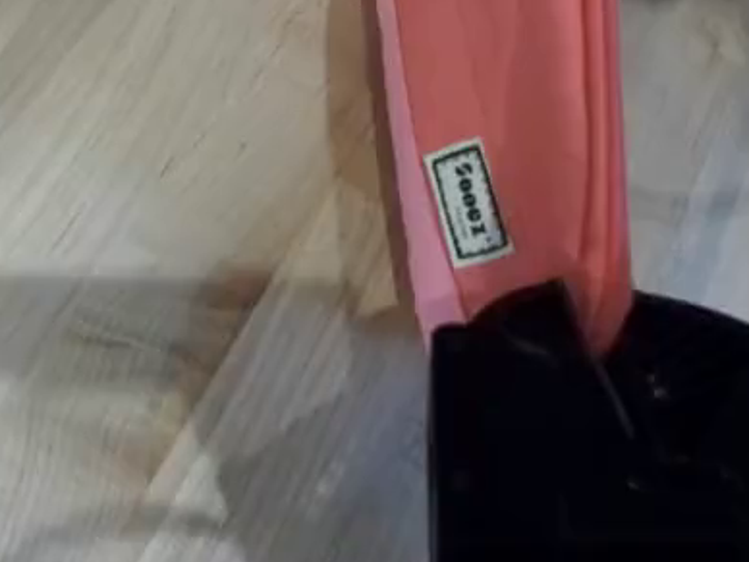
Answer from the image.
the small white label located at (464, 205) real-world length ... 0.03m
